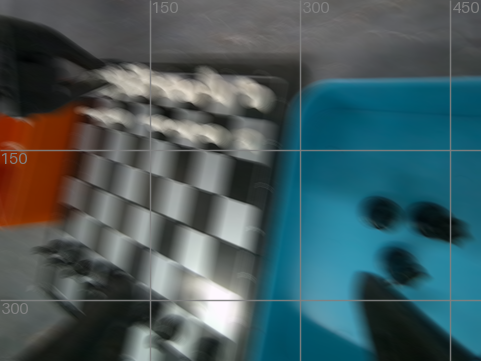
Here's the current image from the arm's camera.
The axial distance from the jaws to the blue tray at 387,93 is 0.059 m.
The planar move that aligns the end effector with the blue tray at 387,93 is 0.076 m to the right and 0.060 m up.
